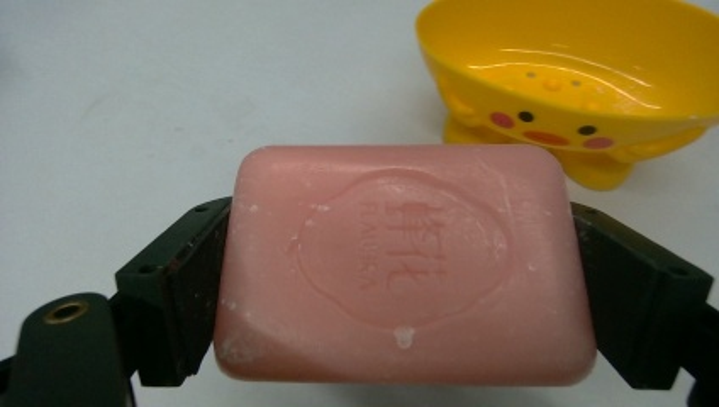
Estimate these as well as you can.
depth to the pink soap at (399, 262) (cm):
7.4
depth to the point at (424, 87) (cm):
21.4
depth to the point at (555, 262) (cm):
7.4
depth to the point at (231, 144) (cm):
20.9
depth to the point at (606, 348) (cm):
7.2
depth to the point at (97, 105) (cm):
23.6
